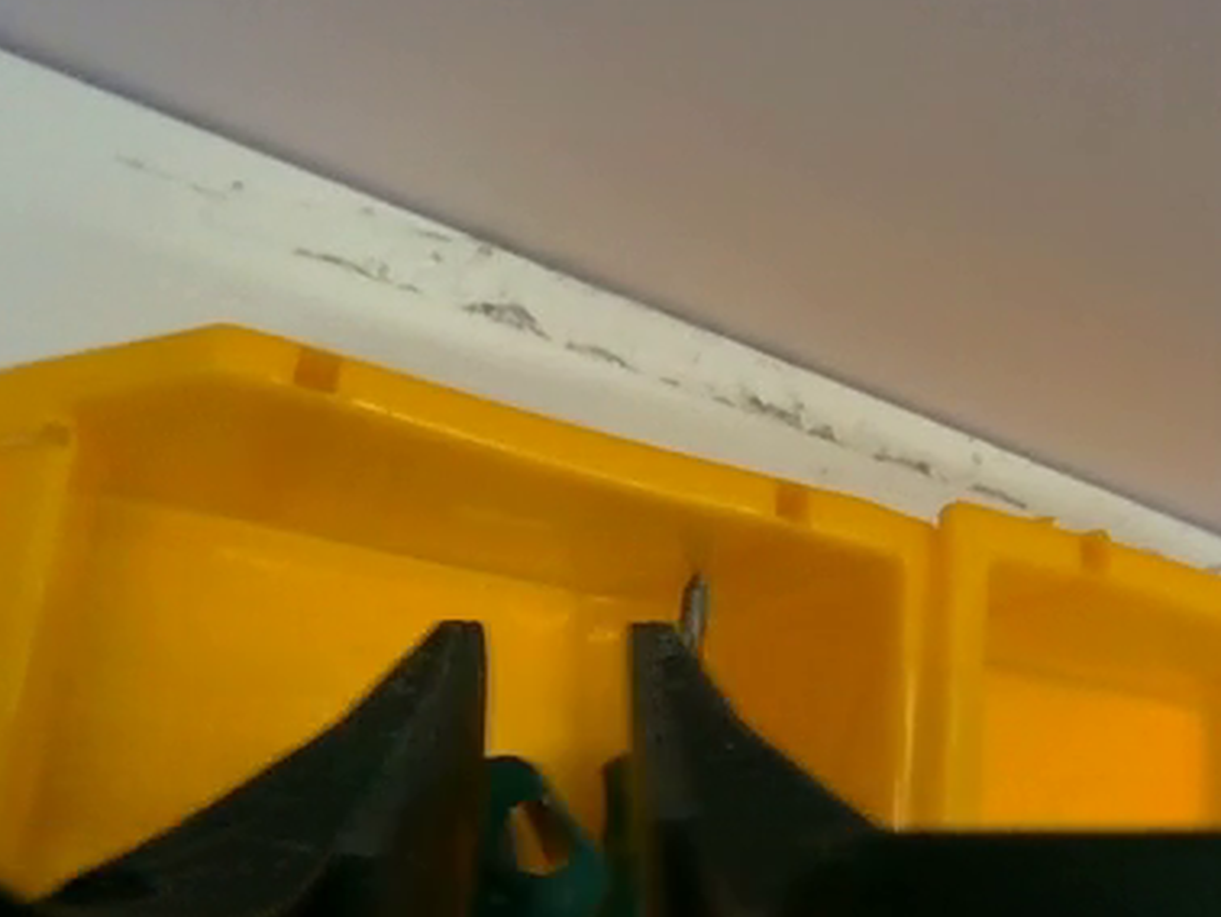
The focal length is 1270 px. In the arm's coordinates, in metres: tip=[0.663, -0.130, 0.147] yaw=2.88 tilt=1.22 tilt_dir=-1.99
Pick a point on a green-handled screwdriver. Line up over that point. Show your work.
Green-handled screwdriver: at (534, 860)
Where the gripper would land: (349, 753)
Offset right in the picture: about 0.030 m
Offset up in the picture: about -0.022 m
Picture right, in the arm's axes = (cos(yaw), sin(yaw)) = (cos(2.88), sin(2.88)) = (-0.966, 0.259)
Picture up, in the arm's axes = (-sin(yaw), cos(yaw)) = (-0.259, -0.966)
Move = offset right * picture right + offset up * picture up = 0.030 * (-0.966, 0.259) + (-0.022) * (-0.259, -0.966) = (-0.023, 0.029) m
New position = tip + move = (0.663, -0.130) + (-0.023, 0.029) = (0.640, -0.101) m
Distance to move = sqrt((-0.023)^2 + 0.029^2) = 0.037 m
Lined up to begin with (within 0.02 m)? 0.037 >= 0.02, so no
